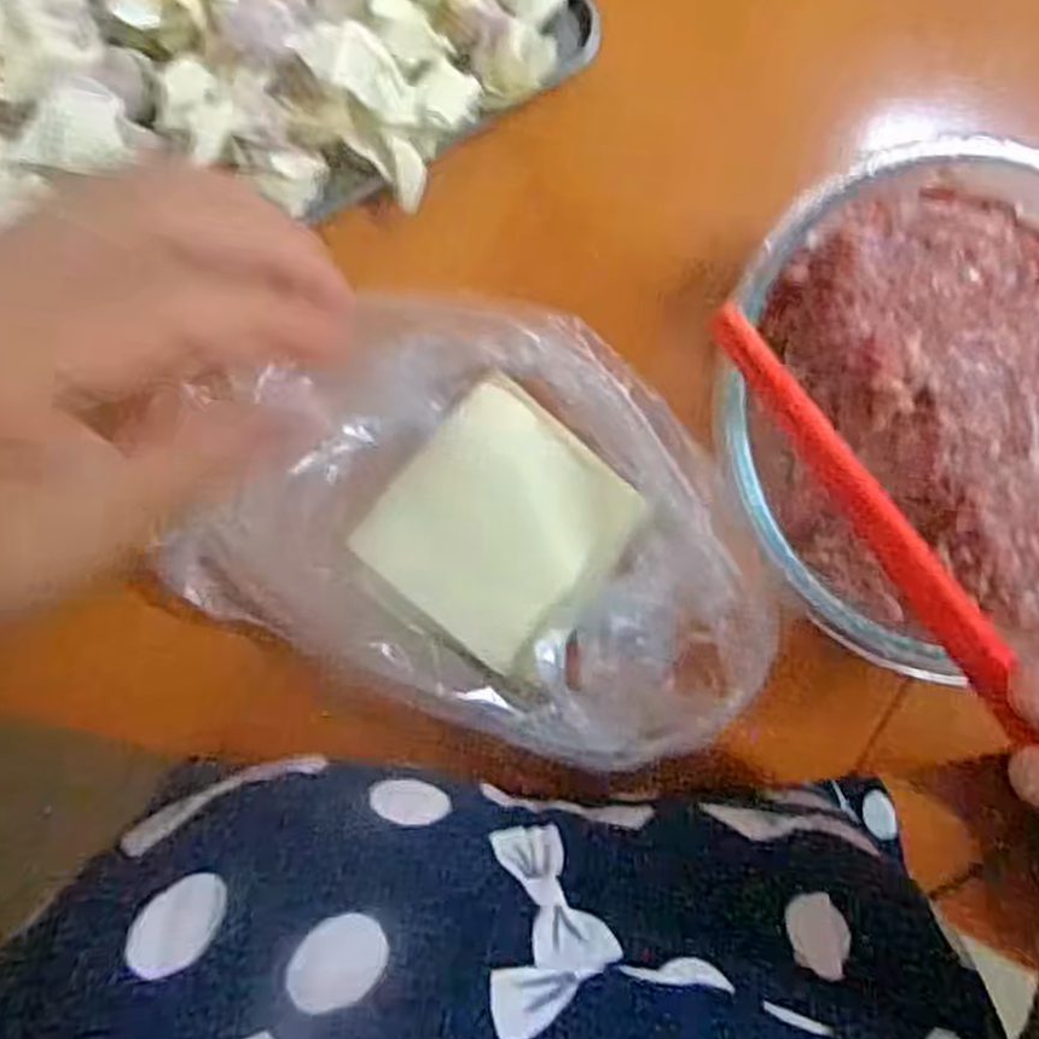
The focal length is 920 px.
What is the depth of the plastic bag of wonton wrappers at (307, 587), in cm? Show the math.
Opposite edges: (258, 383), (781, 627)
Physical size ~ 19.5 cm
Size in the image = sqrt((781 - 258)**2 + (627 - 383)**2) = 577 px
Distance = focal length * physical size / size in the image = 920 * 19.5 / 577 = 31.1 cm
